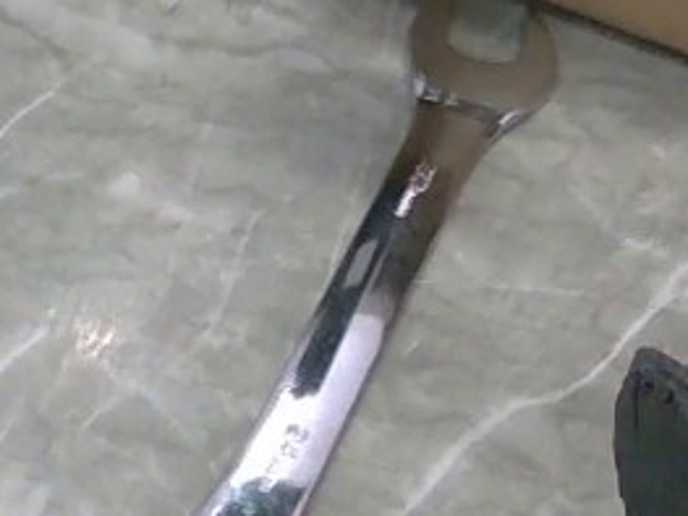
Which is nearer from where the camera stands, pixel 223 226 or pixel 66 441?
pixel 66 441

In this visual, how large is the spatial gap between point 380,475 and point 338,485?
10mm

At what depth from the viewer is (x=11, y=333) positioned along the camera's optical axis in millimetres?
267

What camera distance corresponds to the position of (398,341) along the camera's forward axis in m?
0.28

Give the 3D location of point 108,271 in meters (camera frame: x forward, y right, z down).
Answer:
(0.278, -0.058, 0.003)

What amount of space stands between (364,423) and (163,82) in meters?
0.11

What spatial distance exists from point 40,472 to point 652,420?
16.2 centimetres

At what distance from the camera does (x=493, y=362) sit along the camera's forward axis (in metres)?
0.28

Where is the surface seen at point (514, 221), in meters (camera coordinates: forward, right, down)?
(0.303, 0.045, -0.010)

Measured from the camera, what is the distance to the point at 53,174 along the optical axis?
0.29 meters

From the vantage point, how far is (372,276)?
0.28m

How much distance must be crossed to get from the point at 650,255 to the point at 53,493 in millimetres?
165

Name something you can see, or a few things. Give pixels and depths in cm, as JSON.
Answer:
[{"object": "steel wrench", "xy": [323, 386], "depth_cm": 26.9}]

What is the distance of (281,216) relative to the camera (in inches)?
11.54

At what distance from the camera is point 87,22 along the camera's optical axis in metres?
0.31

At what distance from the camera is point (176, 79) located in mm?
307

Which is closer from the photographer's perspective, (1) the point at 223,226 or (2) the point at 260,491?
(2) the point at 260,491

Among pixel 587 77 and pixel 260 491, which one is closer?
pixel 260 491
